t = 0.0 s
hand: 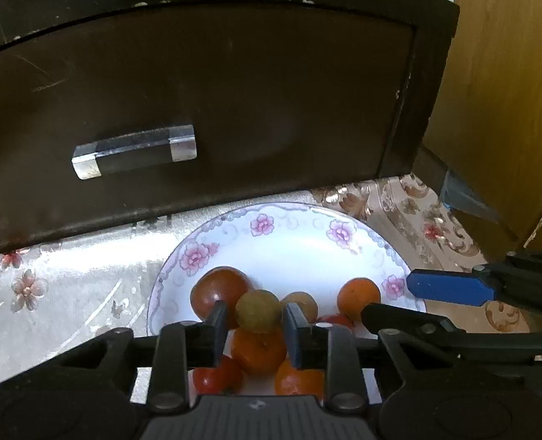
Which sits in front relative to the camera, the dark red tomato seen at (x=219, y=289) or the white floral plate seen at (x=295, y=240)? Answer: dark red tomato
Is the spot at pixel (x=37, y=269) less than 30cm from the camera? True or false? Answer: True.
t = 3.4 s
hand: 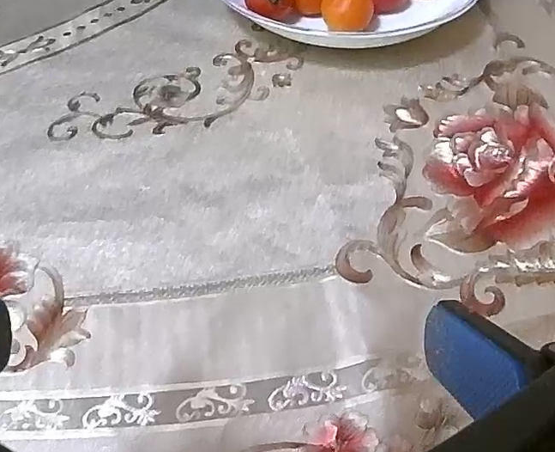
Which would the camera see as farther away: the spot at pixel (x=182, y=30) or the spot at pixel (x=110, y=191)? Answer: spot at pixel (x=182, y=30)
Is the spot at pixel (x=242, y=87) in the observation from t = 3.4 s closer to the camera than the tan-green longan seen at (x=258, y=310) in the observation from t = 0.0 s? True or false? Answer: False.
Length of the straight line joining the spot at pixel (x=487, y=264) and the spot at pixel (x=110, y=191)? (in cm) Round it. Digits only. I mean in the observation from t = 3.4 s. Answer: 18
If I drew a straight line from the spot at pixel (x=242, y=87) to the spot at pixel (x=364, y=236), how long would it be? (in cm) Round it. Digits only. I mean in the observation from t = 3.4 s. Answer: 12
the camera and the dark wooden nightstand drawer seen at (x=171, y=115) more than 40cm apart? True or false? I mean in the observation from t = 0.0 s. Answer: False.
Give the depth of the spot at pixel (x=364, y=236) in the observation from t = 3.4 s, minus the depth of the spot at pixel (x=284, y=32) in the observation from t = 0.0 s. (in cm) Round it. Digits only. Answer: 10
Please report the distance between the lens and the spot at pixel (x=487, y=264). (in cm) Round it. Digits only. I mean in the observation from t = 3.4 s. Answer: 27
